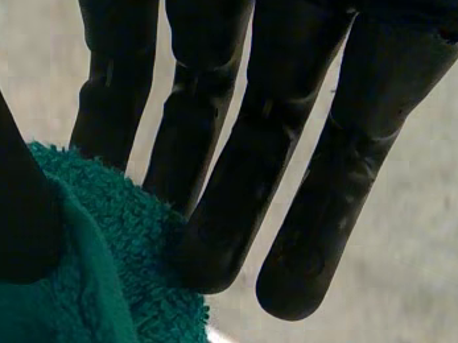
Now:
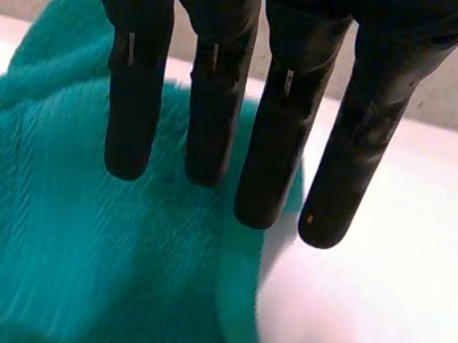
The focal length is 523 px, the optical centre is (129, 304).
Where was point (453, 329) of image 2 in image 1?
out of view
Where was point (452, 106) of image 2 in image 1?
out of view
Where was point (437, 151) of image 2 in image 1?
out of view
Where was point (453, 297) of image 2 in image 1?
out of view
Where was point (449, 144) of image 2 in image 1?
out of view
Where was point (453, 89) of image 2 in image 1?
out of view
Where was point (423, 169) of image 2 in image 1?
out of view
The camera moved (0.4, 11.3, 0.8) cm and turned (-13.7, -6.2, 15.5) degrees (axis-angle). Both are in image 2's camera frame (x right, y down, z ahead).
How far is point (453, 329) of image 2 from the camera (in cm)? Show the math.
Match in image 1: out of view, so can't triangulate
Depth by eye ≈ 22.4 cm
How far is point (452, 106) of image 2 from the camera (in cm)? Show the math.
Match in image 1: out of view, so can't triangulate
Depth by eye ≈ 58.0 cm
